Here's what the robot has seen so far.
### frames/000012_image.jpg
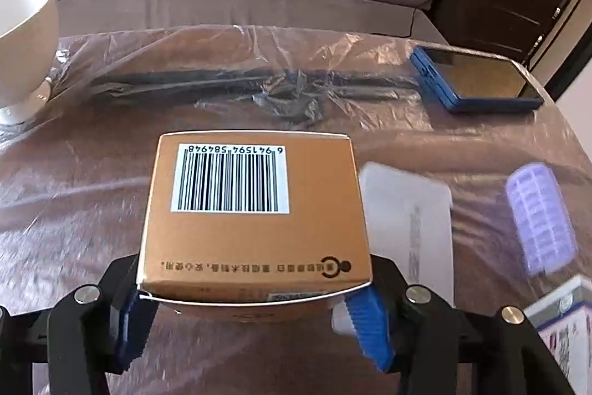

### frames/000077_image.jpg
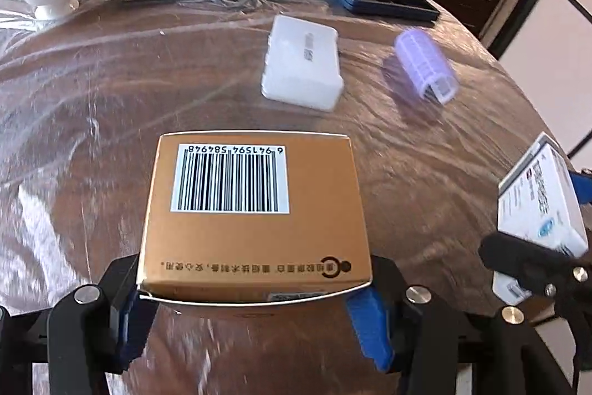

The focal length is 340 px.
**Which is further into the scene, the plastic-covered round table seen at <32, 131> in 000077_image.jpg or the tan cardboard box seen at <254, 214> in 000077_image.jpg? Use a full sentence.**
Of the plastic-covered round table seen at <32, 131> in 000077_image.jpg and the tan cardboard box seen at <254, 214> in 000077_image.jpg, the camera is farther from the plastic-covered round table.

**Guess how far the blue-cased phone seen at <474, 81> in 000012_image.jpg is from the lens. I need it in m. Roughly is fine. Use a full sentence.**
The image puts the blue-cased phone seen at <474, 81> in 000012_image.jpg at a depth of 0.24 m.

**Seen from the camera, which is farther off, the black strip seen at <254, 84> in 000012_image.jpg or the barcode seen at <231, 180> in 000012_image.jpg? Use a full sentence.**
When the black strip seen at <254, 84> in 000012_image.jpg and the barcode seen at <231, 180> in 000012_image.jpg are compared by camera distance, the farther is the black strip.

